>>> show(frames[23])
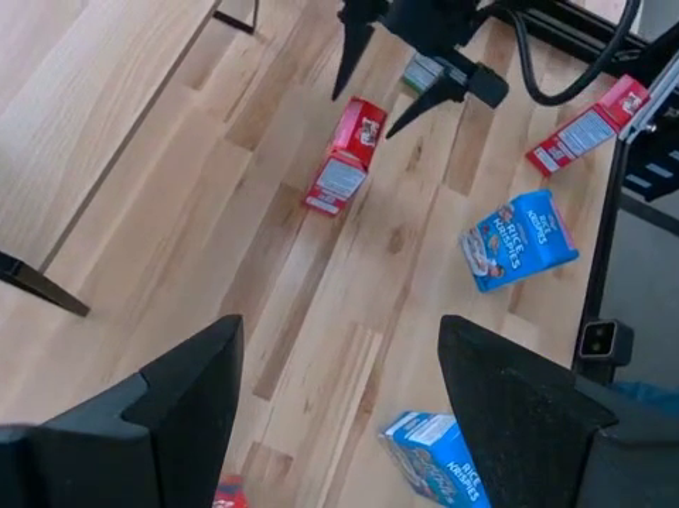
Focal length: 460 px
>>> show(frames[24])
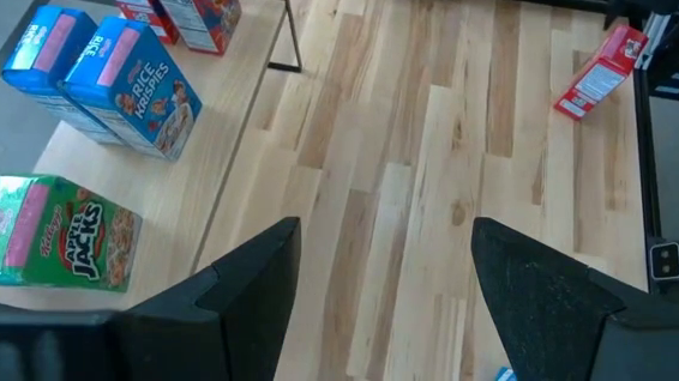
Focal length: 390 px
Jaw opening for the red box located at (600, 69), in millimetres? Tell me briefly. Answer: I'd put it at 48 mm.
